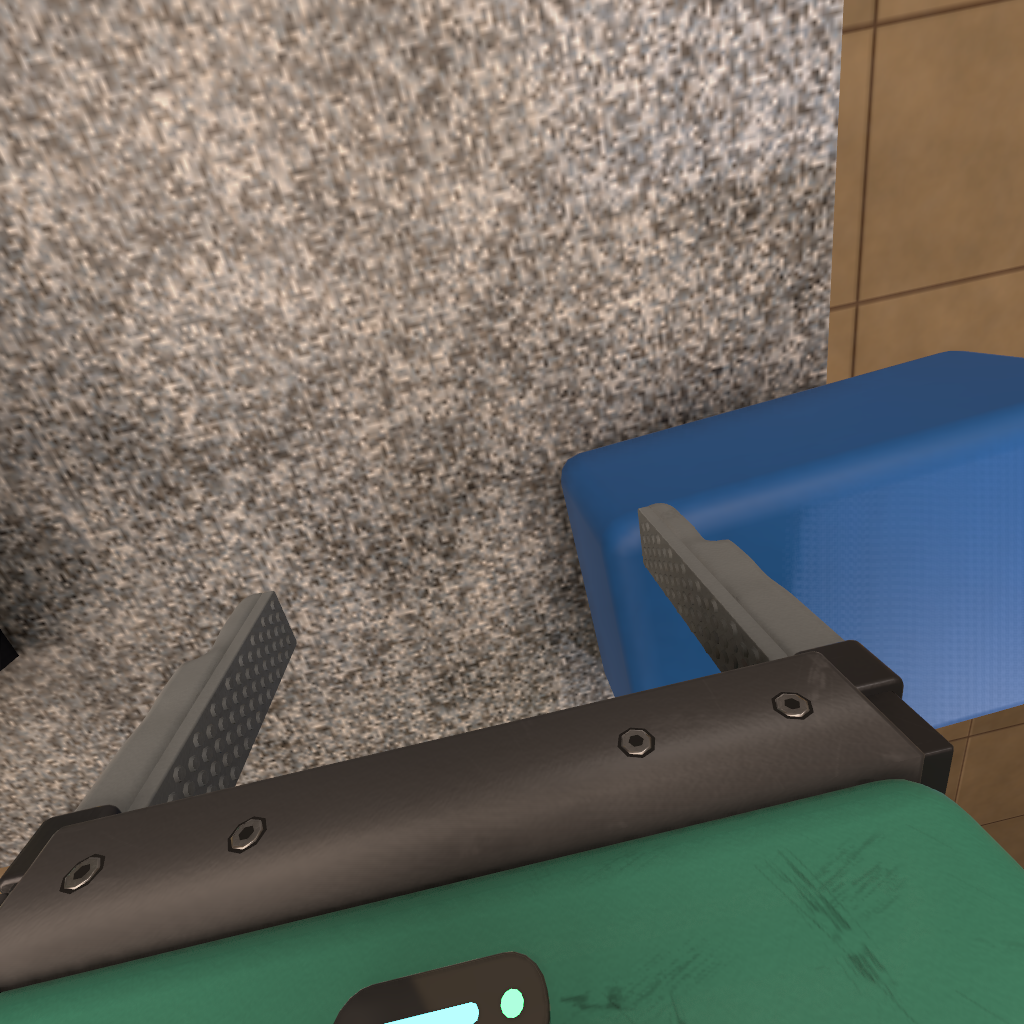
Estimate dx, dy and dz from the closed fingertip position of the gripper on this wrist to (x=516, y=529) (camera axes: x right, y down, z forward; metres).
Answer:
(0.018, -0.008, 0.183)

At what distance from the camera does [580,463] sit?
0.303m

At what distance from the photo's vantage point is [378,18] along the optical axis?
0.789 feet

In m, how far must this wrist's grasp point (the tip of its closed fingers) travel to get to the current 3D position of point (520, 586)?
0.203

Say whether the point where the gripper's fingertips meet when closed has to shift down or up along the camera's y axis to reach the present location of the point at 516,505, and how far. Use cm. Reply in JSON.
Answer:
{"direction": "up", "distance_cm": 2.4}

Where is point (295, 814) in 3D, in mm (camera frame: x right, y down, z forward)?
(-28, 39, 68)

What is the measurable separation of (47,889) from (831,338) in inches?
52.14

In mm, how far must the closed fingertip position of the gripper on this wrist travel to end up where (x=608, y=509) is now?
101

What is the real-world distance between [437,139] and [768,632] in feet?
0.902

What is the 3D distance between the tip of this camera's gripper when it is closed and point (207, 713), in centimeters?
7.5

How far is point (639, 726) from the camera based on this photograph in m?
0.070

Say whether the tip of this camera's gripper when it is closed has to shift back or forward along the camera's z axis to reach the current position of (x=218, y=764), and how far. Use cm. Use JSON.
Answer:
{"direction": "back", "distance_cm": 5.1}

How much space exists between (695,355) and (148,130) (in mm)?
300

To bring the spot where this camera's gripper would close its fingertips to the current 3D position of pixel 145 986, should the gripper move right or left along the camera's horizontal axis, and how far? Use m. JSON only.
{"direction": "left", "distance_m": 0.022}

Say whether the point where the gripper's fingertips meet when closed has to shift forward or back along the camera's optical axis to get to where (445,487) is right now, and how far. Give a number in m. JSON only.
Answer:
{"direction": "forward", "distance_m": 0.167}

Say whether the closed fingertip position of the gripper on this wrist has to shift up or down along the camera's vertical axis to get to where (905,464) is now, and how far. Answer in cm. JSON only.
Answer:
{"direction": "up", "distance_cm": 4.0}

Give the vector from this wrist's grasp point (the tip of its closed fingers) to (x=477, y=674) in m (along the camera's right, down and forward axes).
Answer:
(-0.011, 0.099, 0.224)

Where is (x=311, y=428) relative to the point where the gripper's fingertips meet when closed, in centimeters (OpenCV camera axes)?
(-10.2, -6.8, 14.4)

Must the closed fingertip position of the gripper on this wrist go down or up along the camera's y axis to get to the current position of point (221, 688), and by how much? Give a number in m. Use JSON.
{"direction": "down", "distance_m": 0.020}

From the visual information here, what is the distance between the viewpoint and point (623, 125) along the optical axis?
0.875 feet
